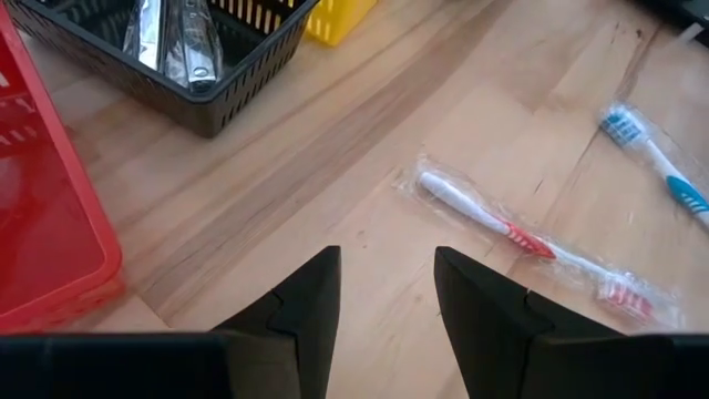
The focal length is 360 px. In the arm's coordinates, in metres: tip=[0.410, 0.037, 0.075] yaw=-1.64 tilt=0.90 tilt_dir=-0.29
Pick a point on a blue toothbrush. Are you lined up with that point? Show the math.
Blue toothbrush: at (624, 123)
Spot straight below the gripper: (337, 319)
Gap right in the picture ≈ 0.217 m
Gap up in the picture ≈ 0.153 m
Picture right, in the arm's axes = (cos(yaw), sin(yaw)) = (cos(-1.64), sin(-1.64)) = (-0.069, -0.998)
Picture up, in the arm's axes = (-sin(yaw), cos(yaw)) = (0.998, -0.069)
Move = gap right × picture right + gap up × picture up = 0.217 × (-0.069, -0.998) + 0.153 × (0.998, -0.069) = (0.138, -0.227) m
Goal = tip + move = (0.410, 0.037) + (0.138, -0.227) = (0.548, -0.190) m
Distance to move = √(0.138² + (-0.227)²) = 0.266 m
Lined up (within 0.02 m)? 0.266 ≥ 0.02, so no
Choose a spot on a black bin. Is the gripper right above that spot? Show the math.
Black bin: at (84, 37)
Spot straight below the gripper: (337, 319)
Gap right in the picture ≈ -0.123 m
Gap up in the picture ≈ 0.096 m
Picture right, in the arm's axes = (cos(yaw), sin(yaw)) = (cos(-1.64), sin(-1.64)) = (-0.069, -0.998)
Picture up, in the arm's axes = (-sin(yaw), cos(yaw)) = (0.998, -0.069)
Move = gap right × picture right + gap up × picture up = -0.123 × (-0.069, -0.998) + 0.096 × (0.998, -0.069) = (0.104, 0.116) m
Goal = tip + move = (0.410, 0.037) + (0.104, 0.116) = (0.514, 0.153) m
Distance to move = √(0.104² + 0.116²) = 0.156 m
Lined up (within 0.02 m)? 0.156 ≥ 0.02, so no
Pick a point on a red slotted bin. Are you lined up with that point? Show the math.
Red slotted bin: at (60, 253)
Spot straight below the gripper: (337, 319)
Gap right in the picture ≈ -0.126 m
Gap up in the picture ≈ 0.021 m
Picture right, in the arm's axes = (cos(yaw), sin(yaw)) = (cos(-1.64), sin(-1.64)) = (-0.069, -0.998)
Picture up, in the arm's axes = (-sin(yaw), cos(yaw)) = (0.998, -0.069)
Move = gap right × picture right + gap up × picture up = -0.126 × (-0.069, -0.998) + 0.021 × (0.998, -0.069) = (0.030, 0.124) m
Goal = tip + move = (0.410, 0.037) + (0.030, 0.124) = (0.440, 0.161) m
Distance to move = √(0.030² + 0.124²) = 0.128 m
Lined up (within 0.02 m)? 0.128 ≥ 0.02, so no
